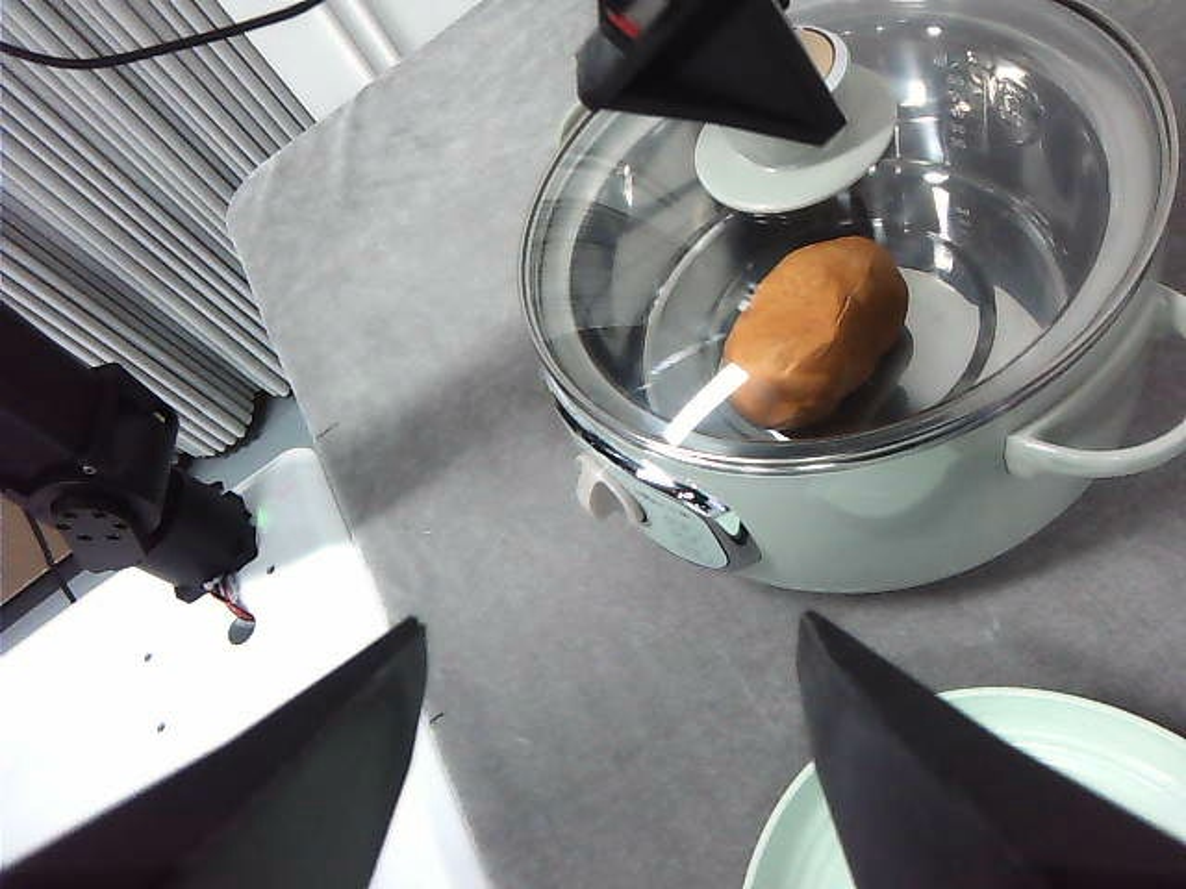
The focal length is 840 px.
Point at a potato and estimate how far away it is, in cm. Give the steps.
Location: (818, 328)
Opposite edges: (749, 418), (877, 247)
Span in pixels = sqrt((877 - 749)**2 + (418 - 247)**2) = 214 px
True span ~ 8.8 cm
Depth = focal length * true span / span in pixels = 840 * 8.8 / 214 = 34.5 cm
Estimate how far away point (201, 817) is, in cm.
7.3
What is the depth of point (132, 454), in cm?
44.5
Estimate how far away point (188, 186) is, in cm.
135.6
